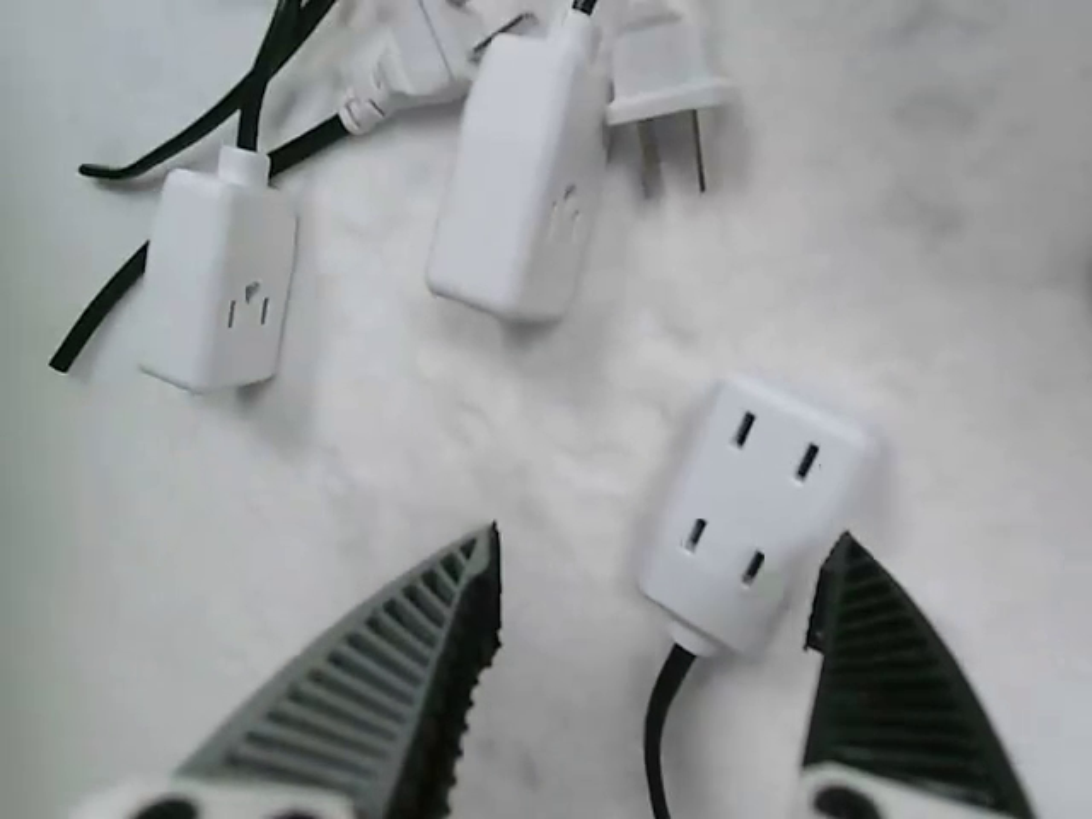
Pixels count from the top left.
> Between the loose two-prong plug at (666,82) and the white outlet socket at (751,509), what's the distance in centimetres? Number only.
7.8
> Compute the real length of the white outlet socket at (751,509). Answer in centimetres. Number only.
4.9
> Does the white outlet socket at (751,509) have a width larger than 1 cm? Yes or no?
Yes.
